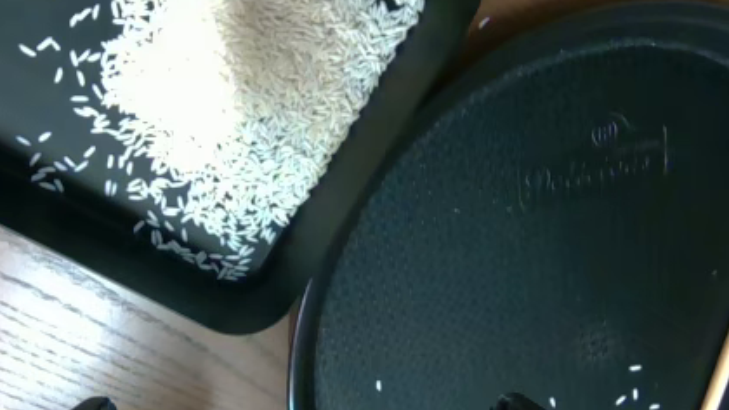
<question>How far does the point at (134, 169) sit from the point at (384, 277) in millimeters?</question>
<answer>Close to 129mm.</answer>
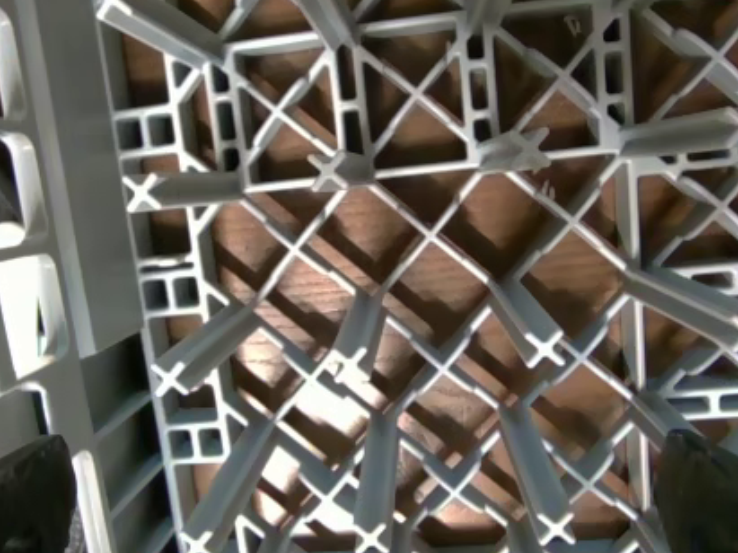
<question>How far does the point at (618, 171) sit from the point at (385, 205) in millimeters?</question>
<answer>Close to 94mm.</answer>
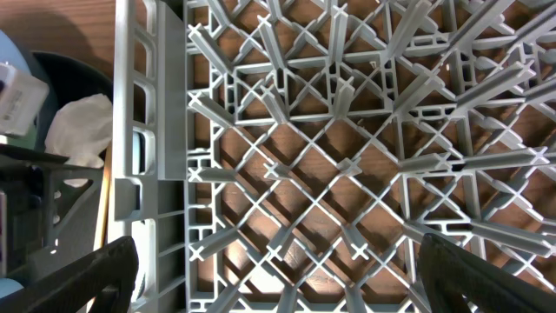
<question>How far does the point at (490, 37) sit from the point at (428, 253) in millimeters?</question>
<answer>Close to 259mm.</answer>
